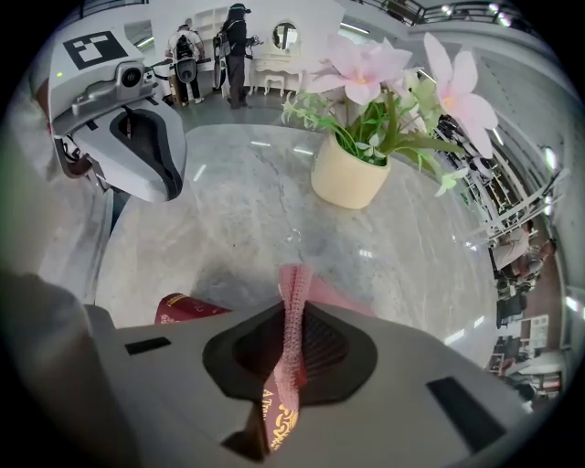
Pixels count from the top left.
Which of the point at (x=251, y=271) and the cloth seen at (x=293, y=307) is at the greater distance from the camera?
The point at (x=251, y=271).

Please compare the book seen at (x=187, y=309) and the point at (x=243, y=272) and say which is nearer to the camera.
The book seen at (x=187, y=309).

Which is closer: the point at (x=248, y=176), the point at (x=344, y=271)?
The point at (x=344, y=271).

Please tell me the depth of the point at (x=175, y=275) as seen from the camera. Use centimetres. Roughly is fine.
13 cm.

